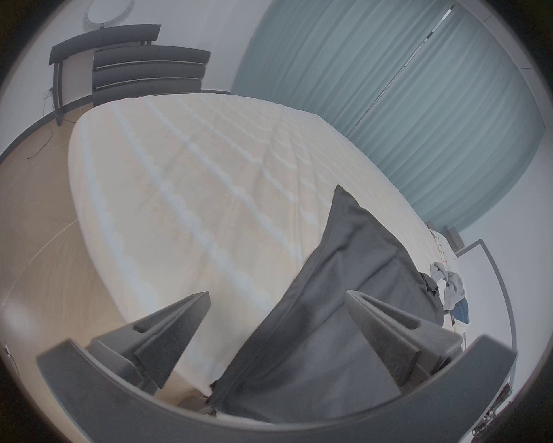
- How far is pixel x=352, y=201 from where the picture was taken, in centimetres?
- 33 cm.
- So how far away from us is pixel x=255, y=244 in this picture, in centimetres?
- 17 cm.
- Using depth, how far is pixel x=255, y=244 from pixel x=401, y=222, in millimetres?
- 665 mm.
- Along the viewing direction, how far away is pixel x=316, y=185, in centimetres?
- 31 cm.
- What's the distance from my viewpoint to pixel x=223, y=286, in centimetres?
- 13 cm.
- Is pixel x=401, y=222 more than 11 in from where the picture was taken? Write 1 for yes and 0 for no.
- 1
